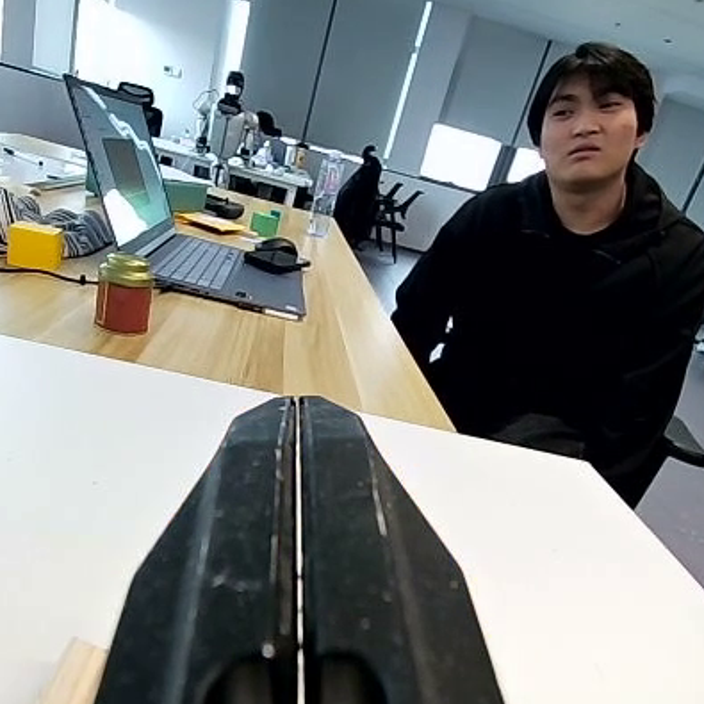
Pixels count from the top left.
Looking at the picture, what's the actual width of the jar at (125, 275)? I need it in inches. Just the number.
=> 1.9
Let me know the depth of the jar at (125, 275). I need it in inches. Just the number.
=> 20.6
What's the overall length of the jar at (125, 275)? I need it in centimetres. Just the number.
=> 7.5
